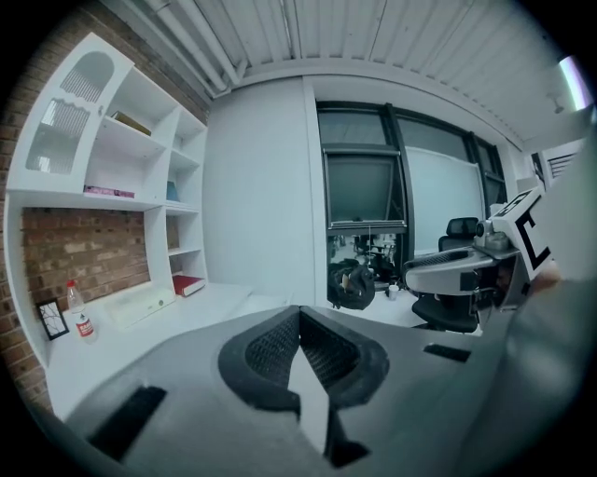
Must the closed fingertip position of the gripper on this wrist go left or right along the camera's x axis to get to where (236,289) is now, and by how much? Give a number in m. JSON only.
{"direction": "left", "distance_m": 0.384}

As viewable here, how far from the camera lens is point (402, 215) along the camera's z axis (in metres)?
1.295

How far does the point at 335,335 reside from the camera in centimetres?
6.3

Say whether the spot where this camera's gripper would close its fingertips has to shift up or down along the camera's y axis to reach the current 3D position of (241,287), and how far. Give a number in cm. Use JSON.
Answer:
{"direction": "down", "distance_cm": 25.0}

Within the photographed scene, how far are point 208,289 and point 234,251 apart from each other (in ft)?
1.383

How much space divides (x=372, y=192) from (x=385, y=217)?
12.24 inches

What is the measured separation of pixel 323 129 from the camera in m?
1.370

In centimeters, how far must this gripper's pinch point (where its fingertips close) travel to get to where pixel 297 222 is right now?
98.5

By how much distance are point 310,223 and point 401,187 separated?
111.0cm

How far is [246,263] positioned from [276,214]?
1.548ft

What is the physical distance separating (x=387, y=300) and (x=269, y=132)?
1.891m

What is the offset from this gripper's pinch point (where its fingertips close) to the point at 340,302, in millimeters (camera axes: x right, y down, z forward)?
(360, 504, 1041)

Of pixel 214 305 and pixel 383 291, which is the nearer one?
pixel 214 305

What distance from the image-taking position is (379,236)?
4.702ft

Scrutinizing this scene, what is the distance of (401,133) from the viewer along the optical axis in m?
1.162

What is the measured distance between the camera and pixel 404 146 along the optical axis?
117.0 cm

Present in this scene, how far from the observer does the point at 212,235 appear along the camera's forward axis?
1142 millimetres

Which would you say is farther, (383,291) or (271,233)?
(383,291)

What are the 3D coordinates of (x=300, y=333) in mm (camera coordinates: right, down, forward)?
(2, 72, 95)

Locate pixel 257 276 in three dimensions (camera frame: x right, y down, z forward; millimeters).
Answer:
(-334, 308, 1123)

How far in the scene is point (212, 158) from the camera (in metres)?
1.102

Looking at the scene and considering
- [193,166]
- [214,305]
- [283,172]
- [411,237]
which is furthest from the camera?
[411,237]

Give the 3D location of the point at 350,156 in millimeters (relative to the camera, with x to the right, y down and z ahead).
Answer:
(557, -883, 1330)

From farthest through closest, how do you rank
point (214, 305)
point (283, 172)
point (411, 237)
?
point (411, 237)
point (283, 172)
point (214, 305)

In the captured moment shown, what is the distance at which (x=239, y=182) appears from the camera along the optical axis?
108.6 cm

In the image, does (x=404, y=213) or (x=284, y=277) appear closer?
(x=284, y=277)

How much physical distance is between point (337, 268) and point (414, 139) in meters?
1.862
